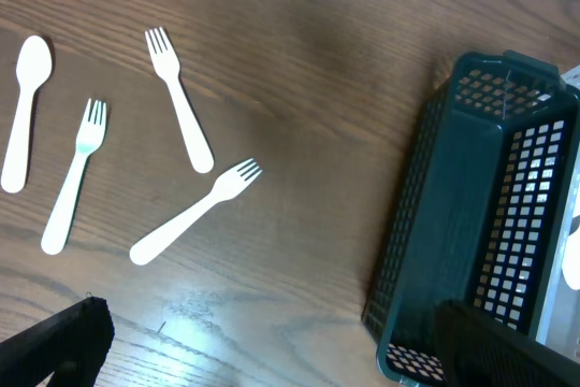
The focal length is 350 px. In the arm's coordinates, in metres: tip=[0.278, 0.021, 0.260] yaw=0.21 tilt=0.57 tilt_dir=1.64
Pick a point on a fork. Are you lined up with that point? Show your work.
Fork: at (231, 183)
Going straight down, the gripper lands at: (243, 254)
Error right in the image ≈ -0.014 m
Error up in the image ≈ 0.074 m
Image right, in the arm's axes = (cos(yaw), sin(yaw)) = (cos(0.21), sin(0.21)) = (0.978, 0.208)
Image up, in the arm's axes = (-sin(yaw), cos(yaw)) = (-0.208, 0.978)
Move = error right * image right + error up * image up = -0.014 * (0.978, 0.208) + 0.074 * (-0.208, 0.978) = (-0.029, 0.069) m
New position = tip + move = (0.278, 0.021) + (-0.029, 0.069) = (0.249, 0.090) m
Distance to move = sqrt((-0.029)^2 + 0.069^2) = 0.075 m
Lined up (within 0.02 m)? 0.075 >= 0.02, so no
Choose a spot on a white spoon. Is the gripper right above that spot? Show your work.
White spoon: at (578, 261)
Going straight down, the gripper lands at: (243, 254)
Error right in the image ≈ 0.369 m
Error up in the image ≈ -0.006 m
Image right, in the arm's axes = (cos(yaw), sin(yaw)) = (cos(0.21), sin(0.21)) = (0.978, 0.208)
Image up, in the arm's axes = (-sin(yaw), cos(yaw)) = (-0.208, 0.978)
Move = error right * image right + error up * image up = 0.369 * (0.978, 0.208) + (-0.006) * (-0.208, 0.978) = (0.362, 0.071) m
New position = tip + move = (0.278, 0.021) + (0.362, 0.071) = (0.640, 0.092) m
Distance to move = sqrt(0.362^2 + 0.071^2) = 0.369 m
Lined up (within 0.02 m)? 0.369 >= 0.02, so no
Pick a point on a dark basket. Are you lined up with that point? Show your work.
Dark basket: at (473, 234)
Going straight down, the gripper lands at: (243, 254)
Error right in the image ≈ 0.253 m
Error up in the image ≈ 0.022 m
Image right, in the arm's axes = (cos(yaw), sin(yaw)) = (cos(0.21), sin(0.21)) = (0.978, 0.208)
Image up, in the arm's axes = (-sin(yaw), cos(yaw)) = (-0.208, 0.978)
Move = error right * image right + error up * image up = 0.253 * (0.978, 0.208) + 0.022 * (-0.208, 0.978) = (0.243, 0.074) m
New position = tip + move = (0.278, 0.021) + (0.243, 0.074) = (0.521, 0.095) m
Distance to move = sqrt(0.243^2 + 0.074^2) = 0.254 m
Lined up (within 0.02 m)? 0.254 >= 0.02, so no
